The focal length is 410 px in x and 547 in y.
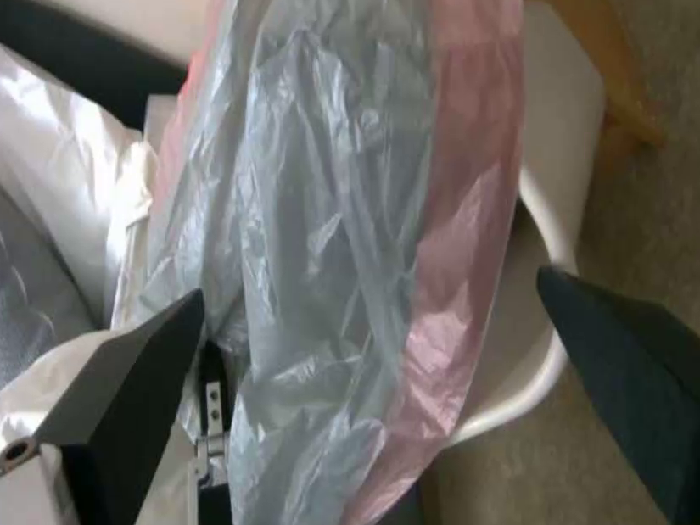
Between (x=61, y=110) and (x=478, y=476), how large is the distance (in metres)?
0.80

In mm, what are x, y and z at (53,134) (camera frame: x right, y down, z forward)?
(-471, -152, 636)

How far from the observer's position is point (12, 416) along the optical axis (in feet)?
1.20

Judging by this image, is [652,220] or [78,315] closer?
[652,220]

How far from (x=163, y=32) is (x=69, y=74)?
0.535 feet

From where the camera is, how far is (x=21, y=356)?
0.56 m

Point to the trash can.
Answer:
(556, 196)

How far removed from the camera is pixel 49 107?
627mm

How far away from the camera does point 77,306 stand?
64.2 centimetres

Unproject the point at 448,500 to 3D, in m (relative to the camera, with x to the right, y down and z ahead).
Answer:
(0.172, 0.314, 0.736)

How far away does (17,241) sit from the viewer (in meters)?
0.60

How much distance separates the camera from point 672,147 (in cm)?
50.1

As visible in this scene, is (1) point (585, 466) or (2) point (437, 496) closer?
(1) point (585, 466)

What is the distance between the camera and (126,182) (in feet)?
2.10

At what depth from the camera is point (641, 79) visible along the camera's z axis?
53.5 cm

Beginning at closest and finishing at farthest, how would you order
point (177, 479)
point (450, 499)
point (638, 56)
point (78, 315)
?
point (177, 479) → point (638, 56) → point (78, 315) → point (450, 499)

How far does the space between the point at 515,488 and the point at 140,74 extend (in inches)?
32.14

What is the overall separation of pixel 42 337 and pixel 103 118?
0.27 metres
